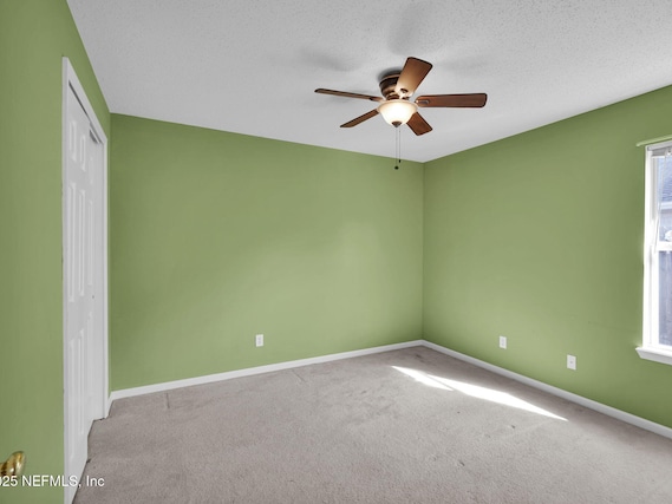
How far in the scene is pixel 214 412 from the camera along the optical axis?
2.87 metres

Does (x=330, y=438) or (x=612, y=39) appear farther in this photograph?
(x=330, y=438)

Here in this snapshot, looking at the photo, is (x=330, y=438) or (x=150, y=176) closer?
(x=330, y=438)

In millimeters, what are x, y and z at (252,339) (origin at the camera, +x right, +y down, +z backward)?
(-828, 869, -3668)

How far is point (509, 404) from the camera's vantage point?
2.94 meters

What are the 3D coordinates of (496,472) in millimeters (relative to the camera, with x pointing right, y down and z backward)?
(934, 1281, -2076)

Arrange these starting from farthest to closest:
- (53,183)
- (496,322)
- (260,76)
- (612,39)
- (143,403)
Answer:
(496,322) → (143,403) → (260,76) → (612,39) → (53,183)

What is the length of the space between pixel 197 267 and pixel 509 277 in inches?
118

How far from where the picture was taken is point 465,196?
403cm

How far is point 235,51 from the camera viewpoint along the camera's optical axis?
6.90 ft

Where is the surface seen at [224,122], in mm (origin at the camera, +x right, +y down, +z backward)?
(-976, -1149, -3270)

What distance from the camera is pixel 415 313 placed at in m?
4.66

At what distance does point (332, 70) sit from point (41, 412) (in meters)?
2.20

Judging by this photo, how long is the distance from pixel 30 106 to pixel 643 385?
148 inches

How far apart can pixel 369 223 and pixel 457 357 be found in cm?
185

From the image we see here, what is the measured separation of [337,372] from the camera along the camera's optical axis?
12.2 ft

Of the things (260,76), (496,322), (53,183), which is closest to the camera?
(53,183)

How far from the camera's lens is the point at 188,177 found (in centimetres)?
338

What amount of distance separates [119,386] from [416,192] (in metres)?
3.72

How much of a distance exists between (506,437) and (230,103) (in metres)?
3.14

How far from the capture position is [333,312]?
4.12 m

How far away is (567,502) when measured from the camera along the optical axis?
1.82 m

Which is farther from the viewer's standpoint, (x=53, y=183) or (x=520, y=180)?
(x=520, y=180)
